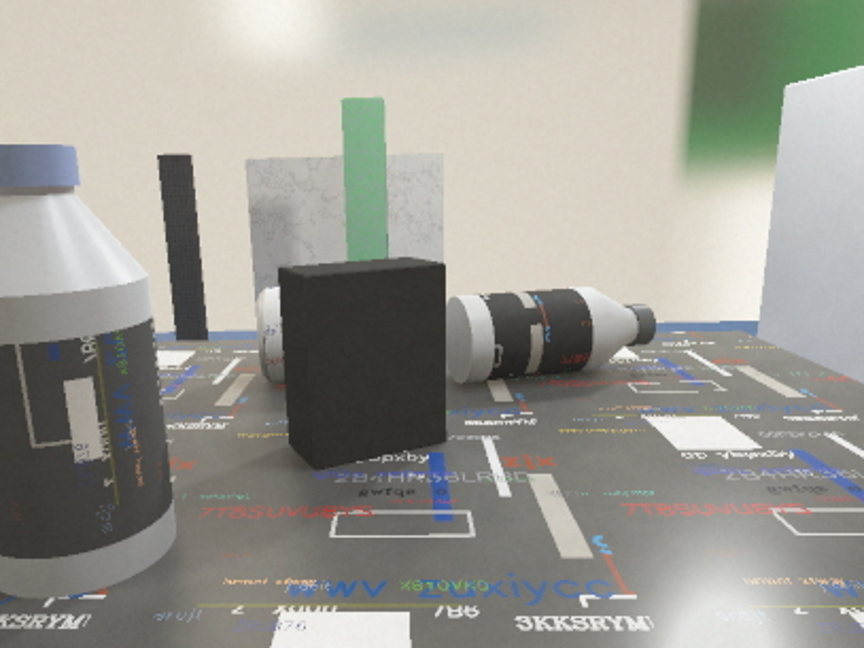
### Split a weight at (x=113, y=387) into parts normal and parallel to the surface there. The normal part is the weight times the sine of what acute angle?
approx. 0°

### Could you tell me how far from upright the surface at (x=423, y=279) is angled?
approx. 0°

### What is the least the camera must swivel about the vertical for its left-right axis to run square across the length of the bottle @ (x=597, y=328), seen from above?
approx. 72°

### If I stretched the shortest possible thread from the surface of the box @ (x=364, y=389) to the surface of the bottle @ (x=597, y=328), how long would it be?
approx. 2.5in

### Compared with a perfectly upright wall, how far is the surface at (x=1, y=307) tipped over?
approx. 2°

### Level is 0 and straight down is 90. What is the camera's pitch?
approx. 12°

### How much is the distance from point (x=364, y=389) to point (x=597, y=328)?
approx. 7.7in

